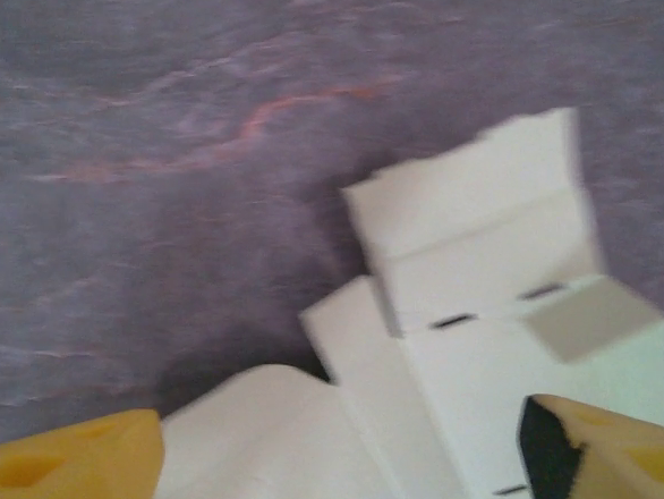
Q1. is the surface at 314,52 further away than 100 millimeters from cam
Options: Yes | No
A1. Yes

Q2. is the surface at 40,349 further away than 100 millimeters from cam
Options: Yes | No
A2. Yes

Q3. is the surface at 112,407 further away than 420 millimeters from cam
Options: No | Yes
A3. No

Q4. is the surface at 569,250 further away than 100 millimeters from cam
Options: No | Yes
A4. Yes

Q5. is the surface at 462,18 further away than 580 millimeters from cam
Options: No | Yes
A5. No

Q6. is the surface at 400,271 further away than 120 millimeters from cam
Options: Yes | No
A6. Yes

